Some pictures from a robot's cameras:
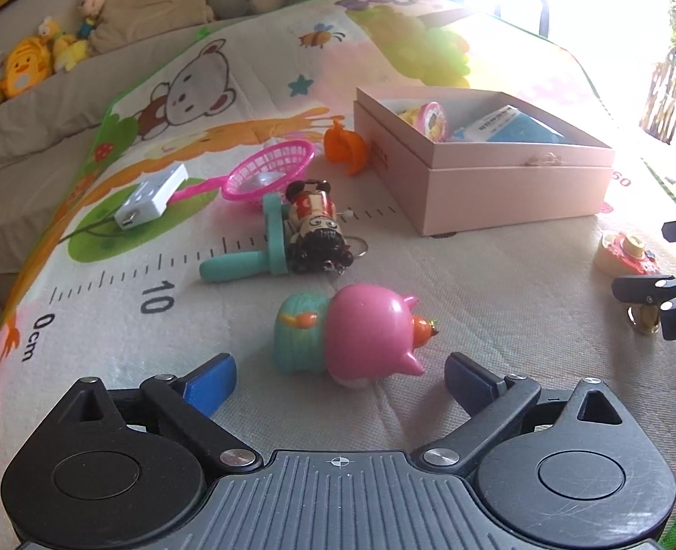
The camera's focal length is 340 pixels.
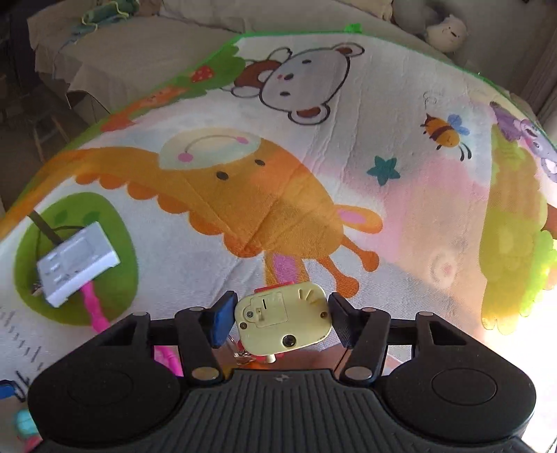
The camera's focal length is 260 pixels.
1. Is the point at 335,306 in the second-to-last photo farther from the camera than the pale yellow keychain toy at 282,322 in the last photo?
yes
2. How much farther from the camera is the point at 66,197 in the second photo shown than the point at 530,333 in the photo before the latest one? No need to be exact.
4 centimetres
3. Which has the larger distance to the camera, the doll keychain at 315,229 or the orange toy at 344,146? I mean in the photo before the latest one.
the orange toy
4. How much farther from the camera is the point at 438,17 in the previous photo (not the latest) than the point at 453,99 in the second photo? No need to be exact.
20 centimetres
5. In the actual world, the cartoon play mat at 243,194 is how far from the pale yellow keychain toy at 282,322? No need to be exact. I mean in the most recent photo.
19 centimetres
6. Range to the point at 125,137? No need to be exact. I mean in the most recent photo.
30 centimetres
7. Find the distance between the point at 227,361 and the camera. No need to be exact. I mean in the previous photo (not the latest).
13 centimetres
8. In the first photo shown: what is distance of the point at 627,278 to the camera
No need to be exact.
16 centimetres
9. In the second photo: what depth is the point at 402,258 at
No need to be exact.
29 centimetres
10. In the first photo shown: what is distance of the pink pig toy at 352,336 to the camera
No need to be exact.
14 centimetres
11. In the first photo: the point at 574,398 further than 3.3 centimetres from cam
yes
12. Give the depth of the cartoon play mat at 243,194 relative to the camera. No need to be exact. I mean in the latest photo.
28 centimetres
